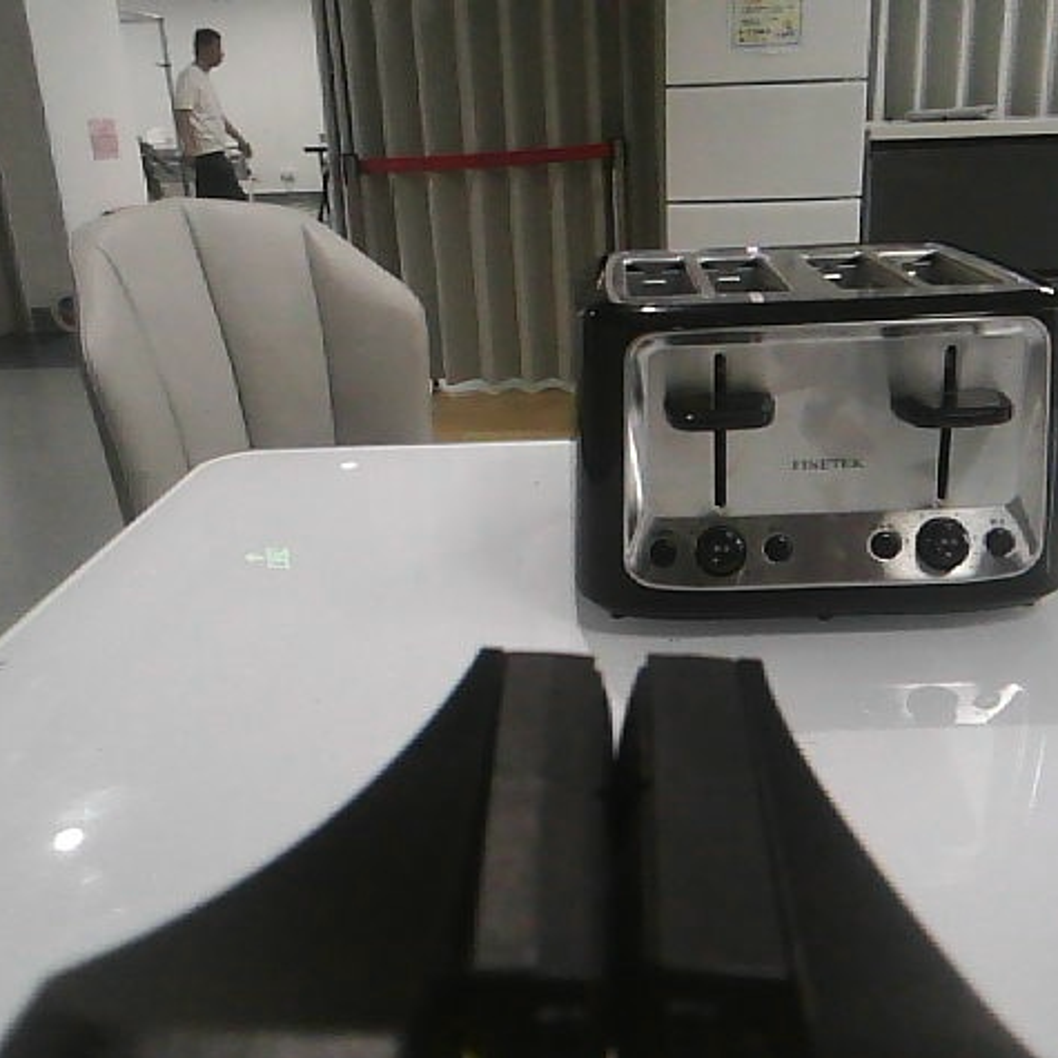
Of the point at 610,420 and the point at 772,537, the point at 772,537 is lower.
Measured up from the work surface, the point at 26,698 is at 0.0 inches.
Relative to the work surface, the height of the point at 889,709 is 0.0 inches.
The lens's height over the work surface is 10.4 inches.
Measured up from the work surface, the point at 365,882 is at 8.5 inches.
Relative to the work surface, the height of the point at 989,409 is 4.7 inches.
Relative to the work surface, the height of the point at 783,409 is 4.7 inches.
